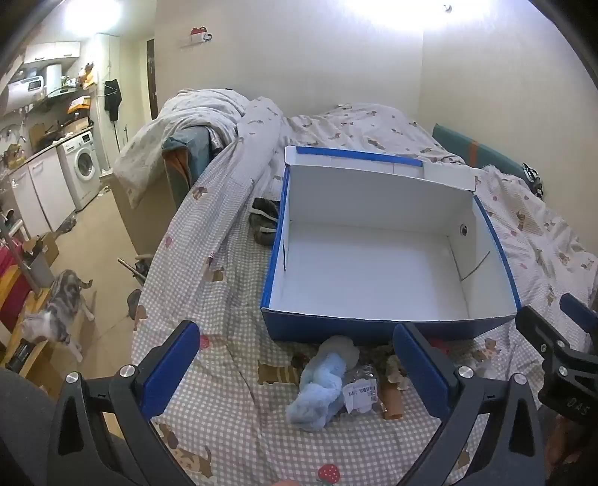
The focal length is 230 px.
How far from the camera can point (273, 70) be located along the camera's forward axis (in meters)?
1.265

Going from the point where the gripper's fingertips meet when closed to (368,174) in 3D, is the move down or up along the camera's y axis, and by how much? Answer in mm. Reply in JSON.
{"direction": "up", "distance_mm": 158}

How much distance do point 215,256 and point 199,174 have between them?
259mm

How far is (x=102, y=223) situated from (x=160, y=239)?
135.5cm

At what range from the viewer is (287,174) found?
0.321 m

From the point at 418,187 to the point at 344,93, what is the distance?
1.584 m

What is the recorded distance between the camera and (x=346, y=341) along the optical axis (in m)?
0.239

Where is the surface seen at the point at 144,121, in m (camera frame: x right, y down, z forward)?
(-2.411, -2.117, 2.610)

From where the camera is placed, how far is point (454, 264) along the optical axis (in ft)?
1.214

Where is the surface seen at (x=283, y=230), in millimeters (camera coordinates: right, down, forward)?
(-16, -30, 286)

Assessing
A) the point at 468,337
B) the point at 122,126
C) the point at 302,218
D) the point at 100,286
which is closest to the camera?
the point at 468,337

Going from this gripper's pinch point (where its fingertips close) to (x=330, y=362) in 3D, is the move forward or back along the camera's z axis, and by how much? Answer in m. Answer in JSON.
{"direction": "forward", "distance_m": 0.073}

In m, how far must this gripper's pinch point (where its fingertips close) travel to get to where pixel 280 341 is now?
0.182

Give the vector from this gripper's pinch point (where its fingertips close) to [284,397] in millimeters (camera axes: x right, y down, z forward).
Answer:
(-13, 128, 97)

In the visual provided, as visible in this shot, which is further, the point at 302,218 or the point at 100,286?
the point at 100,286

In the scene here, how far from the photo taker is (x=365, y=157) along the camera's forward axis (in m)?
0.535

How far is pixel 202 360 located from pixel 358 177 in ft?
1.136

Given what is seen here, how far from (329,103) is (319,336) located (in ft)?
5.766

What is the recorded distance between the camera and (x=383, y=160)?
1.746ft

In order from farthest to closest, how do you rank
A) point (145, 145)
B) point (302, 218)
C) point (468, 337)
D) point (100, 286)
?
point (100, 286) > point (145, 145) > point (302, 218) > point (468, 337)

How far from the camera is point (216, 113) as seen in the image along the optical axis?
0.744 m

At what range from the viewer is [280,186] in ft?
2.151

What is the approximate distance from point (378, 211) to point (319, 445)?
364 mm

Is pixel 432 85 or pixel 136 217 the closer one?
pixel 136 217

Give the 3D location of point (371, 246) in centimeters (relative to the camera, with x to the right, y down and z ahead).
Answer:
(13.4, -1.4, 39.6)

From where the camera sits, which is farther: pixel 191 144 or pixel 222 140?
pixel 222 140

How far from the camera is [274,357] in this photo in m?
0.270
